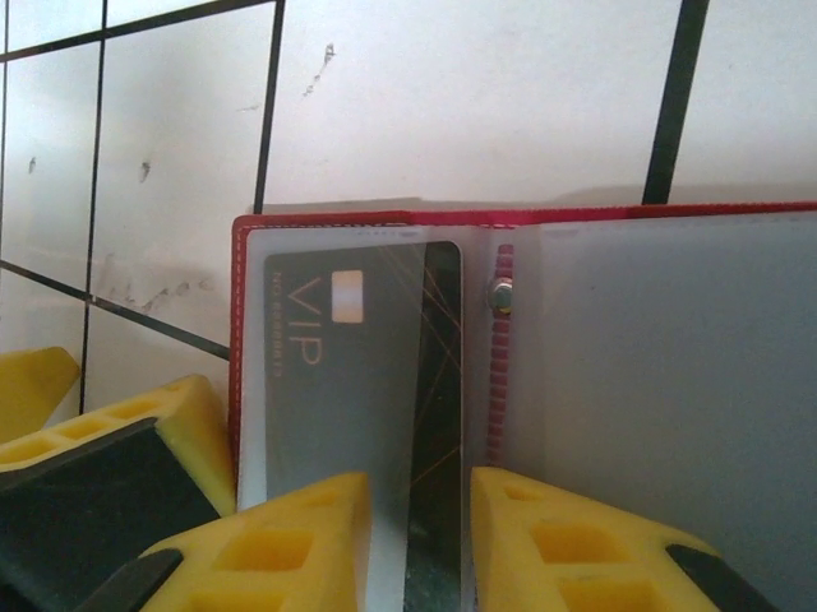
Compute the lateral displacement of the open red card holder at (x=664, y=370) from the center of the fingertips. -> Maybe 3.8cm to the right.
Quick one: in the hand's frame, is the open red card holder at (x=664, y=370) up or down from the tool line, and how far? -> 3.0cm up in the tool frame.
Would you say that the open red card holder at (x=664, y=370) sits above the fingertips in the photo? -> Yes.
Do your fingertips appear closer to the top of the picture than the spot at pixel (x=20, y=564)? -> Yes.
